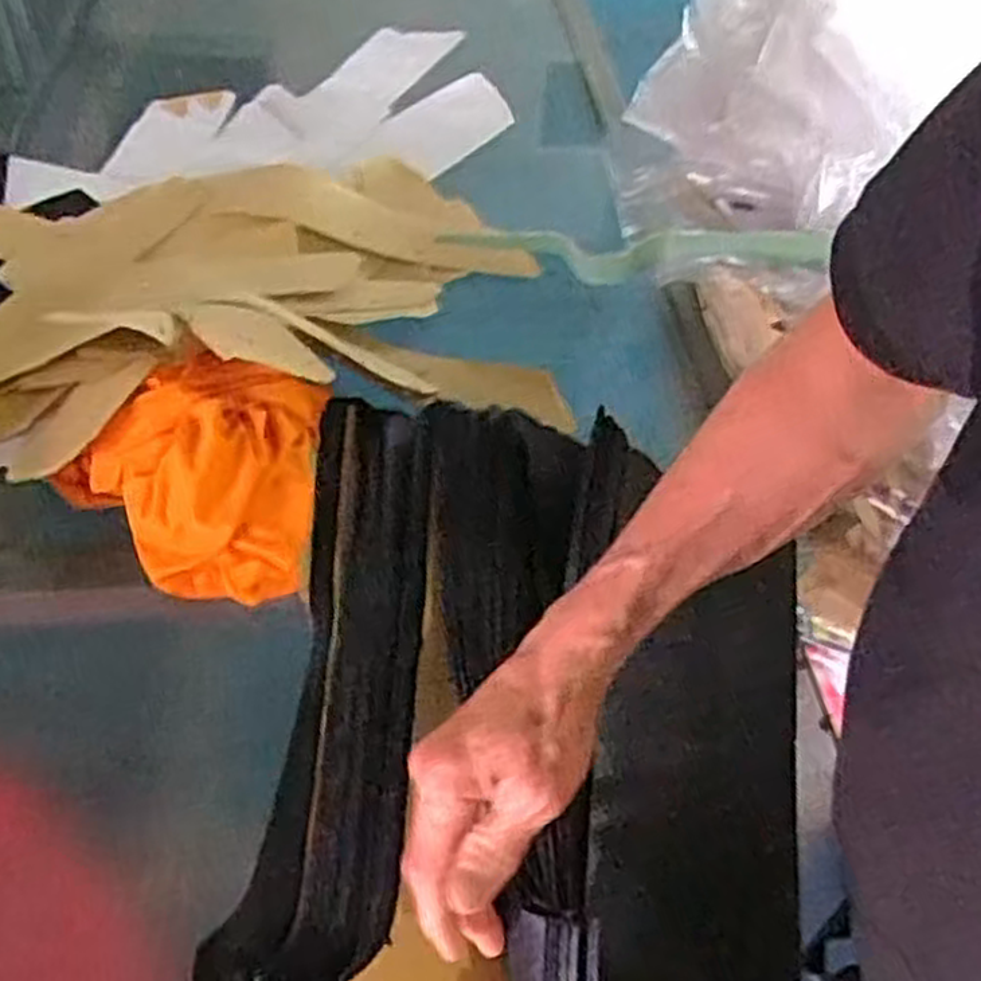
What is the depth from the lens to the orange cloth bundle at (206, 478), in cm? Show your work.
Opposite edges: (49, 478), (314, 478)
Real size across the line of sight ≈ 17.0 cm
Size in pixels = 314 − 49 = 265 px
Focal length ≈ 970 px
Distance = focal length × real size ÷ size in pixels = 970 × 17.0 ÷ 265 = 62.2 cm
